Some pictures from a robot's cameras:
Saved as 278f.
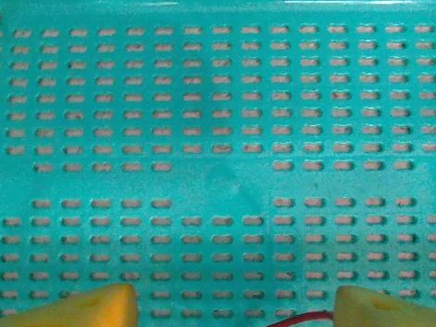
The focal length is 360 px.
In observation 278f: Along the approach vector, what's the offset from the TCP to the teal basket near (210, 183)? 8.9 centimeters
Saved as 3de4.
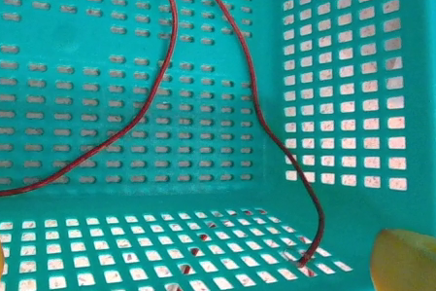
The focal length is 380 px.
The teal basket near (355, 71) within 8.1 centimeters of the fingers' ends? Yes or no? No
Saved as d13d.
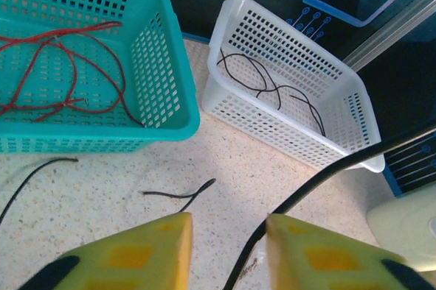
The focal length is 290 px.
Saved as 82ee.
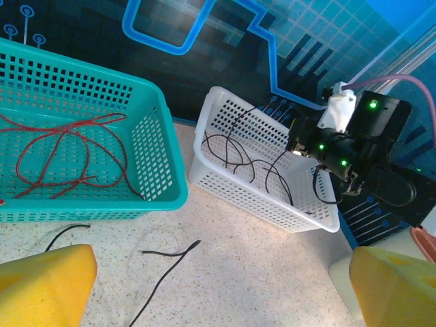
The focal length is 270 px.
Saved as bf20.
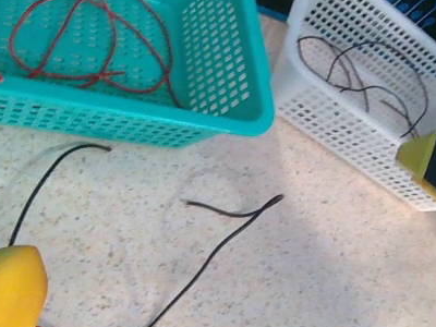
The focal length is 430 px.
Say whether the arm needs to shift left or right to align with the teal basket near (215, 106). Left
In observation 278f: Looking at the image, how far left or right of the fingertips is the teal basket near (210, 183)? 1.2 centimeters left
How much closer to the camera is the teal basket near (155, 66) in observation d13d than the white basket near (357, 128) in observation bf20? 8.2 centimeters
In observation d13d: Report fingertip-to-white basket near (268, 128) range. 36.4 centimeters
